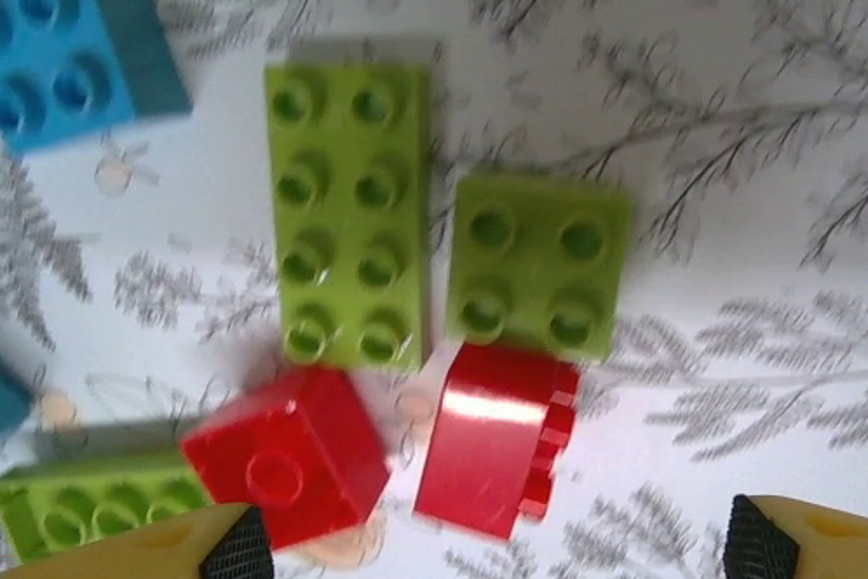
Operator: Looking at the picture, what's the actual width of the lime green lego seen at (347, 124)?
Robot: Approx. 0.032 metres.
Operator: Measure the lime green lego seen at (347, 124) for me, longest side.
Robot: Approx. 0.062 metres.
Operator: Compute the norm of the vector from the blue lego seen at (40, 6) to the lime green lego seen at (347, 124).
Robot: Approx. 0.062 metres.
